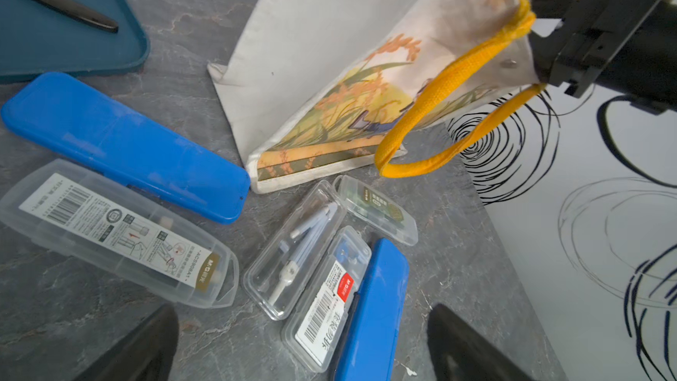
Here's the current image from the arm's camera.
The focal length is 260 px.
Relative to the jaws, the side-to-side position of the canvas bag at 343,89 is 31 millimeters right.
The blue case at 61,113 appears at a camera distance of 172 millimeters.
Only counting the approach direction, the canvas bag at 343,89 is forward of the fingertip plane by 142 millimeters.
